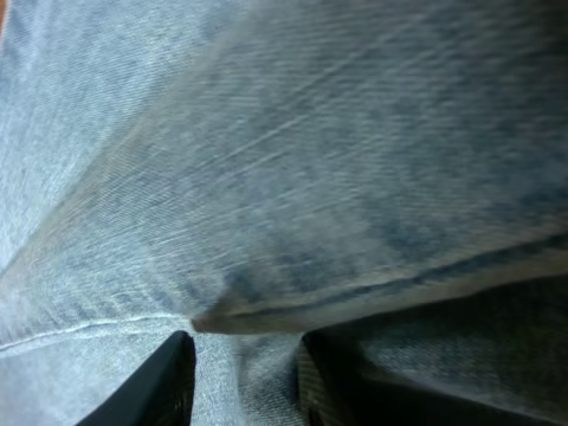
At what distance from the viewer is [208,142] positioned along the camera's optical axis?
0.306 feet

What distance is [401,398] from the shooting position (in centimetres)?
6.3

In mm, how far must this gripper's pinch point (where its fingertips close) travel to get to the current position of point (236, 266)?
21

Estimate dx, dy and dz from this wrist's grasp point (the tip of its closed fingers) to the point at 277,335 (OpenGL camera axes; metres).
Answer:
(0.008, 0.002, -0.008)

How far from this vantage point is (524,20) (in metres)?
0.058

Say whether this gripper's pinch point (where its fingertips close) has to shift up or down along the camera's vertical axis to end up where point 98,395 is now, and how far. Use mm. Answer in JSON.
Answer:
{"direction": "down", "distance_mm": 49}

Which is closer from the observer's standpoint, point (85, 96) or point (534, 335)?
point (534, 335)

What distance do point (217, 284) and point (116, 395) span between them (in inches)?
1.85

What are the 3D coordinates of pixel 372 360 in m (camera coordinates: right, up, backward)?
(0.020, -0.034, -0.091)

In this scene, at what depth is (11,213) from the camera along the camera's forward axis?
0.181m

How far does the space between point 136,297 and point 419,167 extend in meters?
0.100

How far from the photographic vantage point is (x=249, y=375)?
0.365 ft

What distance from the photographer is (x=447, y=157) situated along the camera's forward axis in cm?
6.9

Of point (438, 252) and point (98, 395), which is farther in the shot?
point (98, 395)

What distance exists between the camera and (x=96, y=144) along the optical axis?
12.4 cm

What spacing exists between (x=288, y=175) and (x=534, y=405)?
6.4 centimetres

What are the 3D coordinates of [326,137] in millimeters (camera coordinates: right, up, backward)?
(8, 15, -78)

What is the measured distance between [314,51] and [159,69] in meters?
0.046

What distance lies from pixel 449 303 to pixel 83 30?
0.121 metres

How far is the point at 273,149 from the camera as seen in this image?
0.085 meters

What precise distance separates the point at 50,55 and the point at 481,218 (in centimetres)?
13.4

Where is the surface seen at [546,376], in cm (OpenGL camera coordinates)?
(4.7, -3.0, -7.4)

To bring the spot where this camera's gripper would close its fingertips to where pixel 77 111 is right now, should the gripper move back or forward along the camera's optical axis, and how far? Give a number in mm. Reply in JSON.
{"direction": "forward", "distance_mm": 30}

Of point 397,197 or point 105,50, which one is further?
point 105,50

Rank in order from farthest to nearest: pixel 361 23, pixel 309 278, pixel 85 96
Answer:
pixel 85 96 > pixel 309 278 > pixel 361 23

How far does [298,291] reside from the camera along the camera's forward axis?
9.4 centimetres

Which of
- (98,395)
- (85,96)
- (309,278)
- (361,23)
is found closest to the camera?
(361,23)
